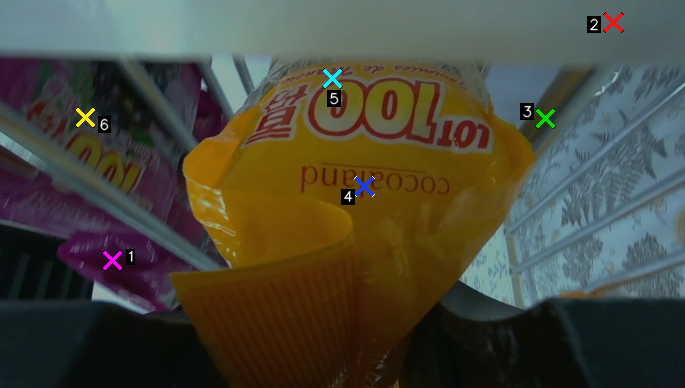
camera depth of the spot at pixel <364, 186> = 79 millimeters
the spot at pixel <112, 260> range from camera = 213 millimeters
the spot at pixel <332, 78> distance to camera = 87 millimeters
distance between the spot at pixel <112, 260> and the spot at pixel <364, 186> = 204 millimeters
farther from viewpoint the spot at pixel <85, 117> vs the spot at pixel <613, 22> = The spot at pixel <85, 117>
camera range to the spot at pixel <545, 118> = 95 millimeters
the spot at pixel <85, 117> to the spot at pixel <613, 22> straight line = 177 millimeters
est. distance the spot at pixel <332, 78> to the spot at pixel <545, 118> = 59 millimeters
